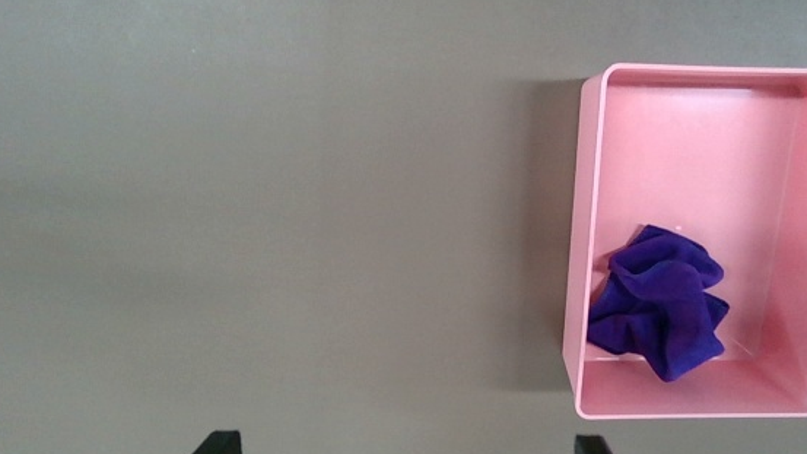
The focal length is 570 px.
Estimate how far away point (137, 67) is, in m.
0.530
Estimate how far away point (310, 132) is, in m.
0.551
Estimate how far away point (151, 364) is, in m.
0.609
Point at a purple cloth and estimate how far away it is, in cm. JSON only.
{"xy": [661, 318], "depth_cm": 57.9}
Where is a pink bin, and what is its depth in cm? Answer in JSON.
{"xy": [584, 254], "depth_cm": 51.0}
